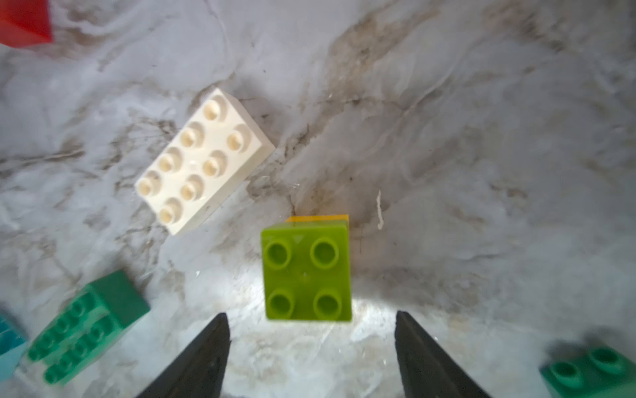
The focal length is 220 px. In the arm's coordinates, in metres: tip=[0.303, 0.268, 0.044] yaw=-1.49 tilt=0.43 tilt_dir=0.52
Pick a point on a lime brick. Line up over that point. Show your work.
Lime brick: pixel (306, 272)
Where the gripper would land: (324, 293)
Offset right in the picture ≈ 0.000 m
Offset up in the picture ≈ 0.028 m
Picture right, in the arm's axes = (cos(yaw), sin(yaw)) = (cos(-1.49), sin(-1.49)) = (0.081, -0.997)
Picture up, in the arm's axes = (-sin(yaw), cos(yaw)) = (0.997, 0.081)
Move = offset right × picture right + offset up × picture up = 0.000 × (0.081, -0.997) + 0.028 × (0.997, 0.081) = (0.028, 0.002) m
Goal = tip + move = (0.303, 0.268) + (0.028, 0.002) = (0.331, 0.270) m
Length of the move = √(0.028² + 0.002²) = 0.028 m
Lined up before the move (within 0.02 m)? 0.028 ≥ 0.02, so no
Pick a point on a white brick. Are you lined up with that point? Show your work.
White brick: pixel (203, 161)
Where the gripper would land: (324, 293)
Offset right in the picture ≈ -0.052 m
Offset up in the picture ≈ 0.064 m
Picture right, in the arm's axes = (cos(yaw), sin(yaw)) = (cos(-1.49), sin(-1.49)) = (0.081, -0.997)
Picture up, in the arm's axes = (-sin(yaw), cos(yaw)) = (0.997, 0.081)
Move = offset right × picture right + offset up × picture up = -0.052 × (0.081, -0.997) + 0.064 × (0.997, 0.081) = (0.060, 0.057) m
Goal = tip + move = (0.303, 0.268) + (0.060, 0.057) = (0.363, 0.325) m
Length of the move = √(0.060² + 0.057²) = 0.083 m
Lined up (within 0.02 m)? 0.083 ≥ 0.02, so no
